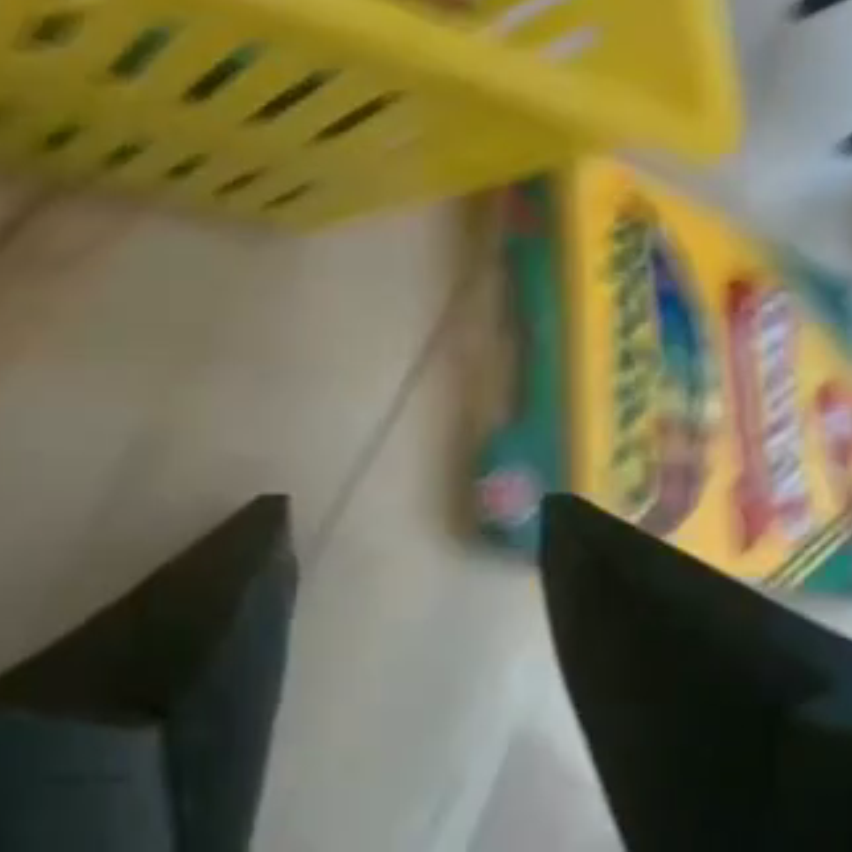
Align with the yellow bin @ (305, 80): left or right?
left

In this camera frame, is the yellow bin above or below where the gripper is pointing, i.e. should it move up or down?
up

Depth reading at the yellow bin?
approx. 3.2 in

